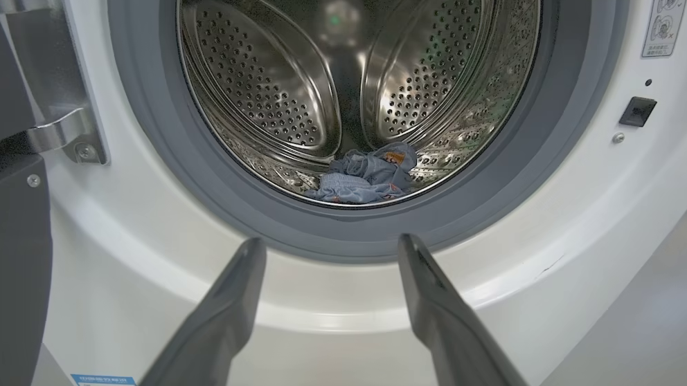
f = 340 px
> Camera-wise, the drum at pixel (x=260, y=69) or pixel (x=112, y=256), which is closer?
Pixel (x=112, y=256) is in front.
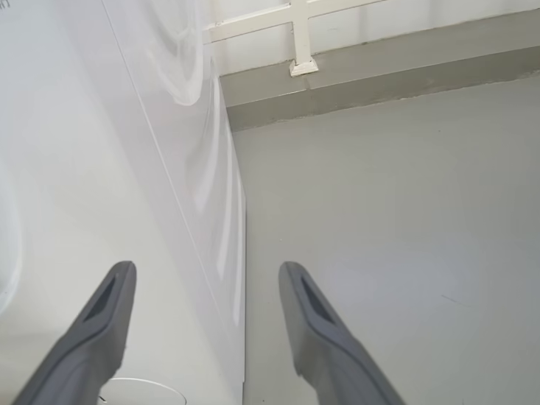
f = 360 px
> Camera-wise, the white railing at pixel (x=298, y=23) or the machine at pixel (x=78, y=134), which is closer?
The machine is in front.
